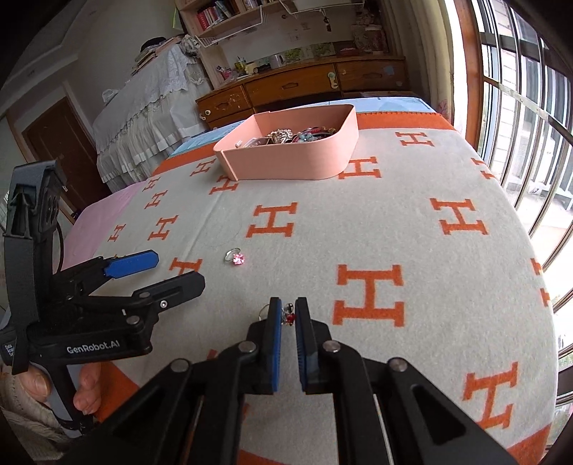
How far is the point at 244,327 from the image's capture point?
14.6 centimetres

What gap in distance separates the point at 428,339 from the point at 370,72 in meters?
1.105

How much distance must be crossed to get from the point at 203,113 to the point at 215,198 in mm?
1197

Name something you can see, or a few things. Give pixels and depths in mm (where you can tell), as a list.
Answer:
- red stone (287, 314): 124 mm
- white lace cover (141, 104)

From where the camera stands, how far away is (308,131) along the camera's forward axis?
0.249 metres

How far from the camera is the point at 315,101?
0.956 m

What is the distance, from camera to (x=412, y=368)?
0.183ft

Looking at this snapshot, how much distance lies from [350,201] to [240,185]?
0.145 meters

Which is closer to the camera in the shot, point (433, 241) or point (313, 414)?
point (313, 414)

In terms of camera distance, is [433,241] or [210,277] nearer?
[433,241]

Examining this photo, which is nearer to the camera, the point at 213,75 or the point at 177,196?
the point at 177,196

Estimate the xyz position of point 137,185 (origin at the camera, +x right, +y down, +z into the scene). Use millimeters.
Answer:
(-751, -306, 881)

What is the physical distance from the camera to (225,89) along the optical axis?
0.956 meters

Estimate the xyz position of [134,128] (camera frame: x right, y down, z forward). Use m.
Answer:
(-1.167, -0.903, 1.186)

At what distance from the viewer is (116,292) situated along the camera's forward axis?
21.9cm

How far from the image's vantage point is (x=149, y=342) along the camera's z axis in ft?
0.279

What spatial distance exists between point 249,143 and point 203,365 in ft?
0.973

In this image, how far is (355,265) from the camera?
0.494 feet
